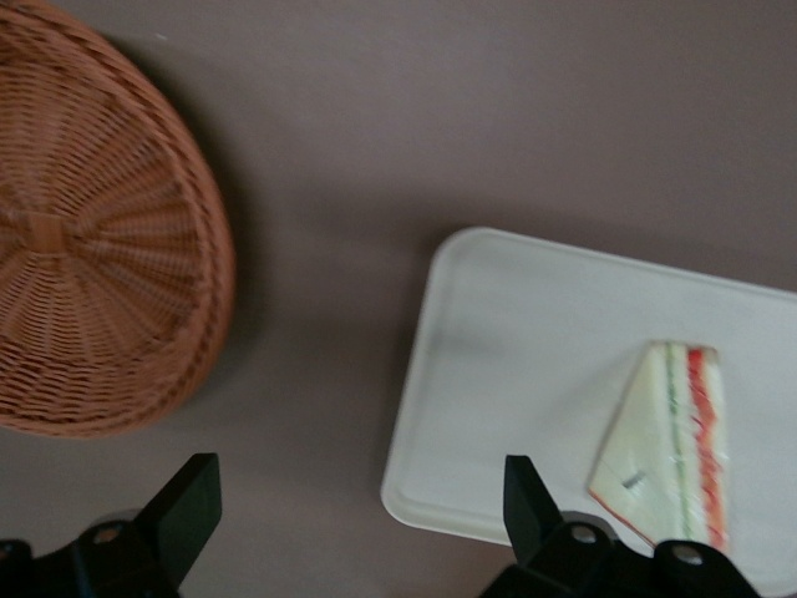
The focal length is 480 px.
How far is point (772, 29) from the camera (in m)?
0.29
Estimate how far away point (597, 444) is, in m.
0.39
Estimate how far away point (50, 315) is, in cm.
36.7
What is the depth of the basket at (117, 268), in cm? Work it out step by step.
Physical span ≈ 25.5 cm
Opposite edges: (117, 52), (117, 432)
Apparent span = 432 − 52 = 380 px
Depth = focal length × physical span ÷ apparent span = 480 × 25.5 ÷ 380 = 32.2 cm
